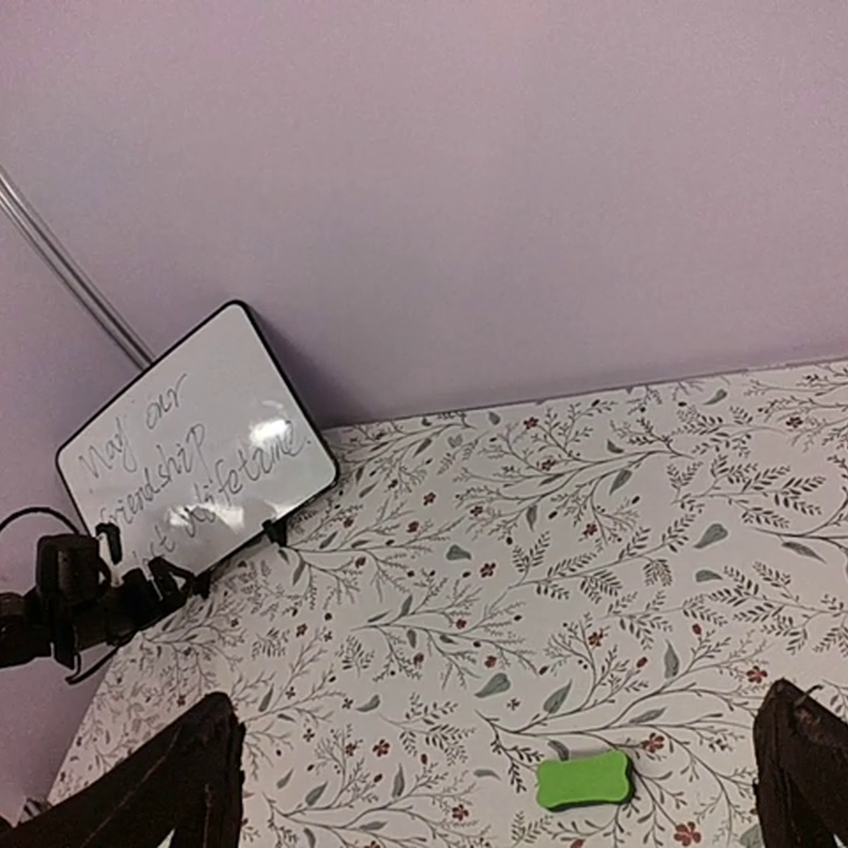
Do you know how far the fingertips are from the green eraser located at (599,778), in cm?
The green eraser located at (599,778) lies roughly 34.7 centimeters from the fingertips.
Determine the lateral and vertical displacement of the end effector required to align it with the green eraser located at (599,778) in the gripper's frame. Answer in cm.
To line the gripper up with the green eraser located at (599,778) in its own frame, it should move 7.6 centimeters right and 29.6 centimeters down.
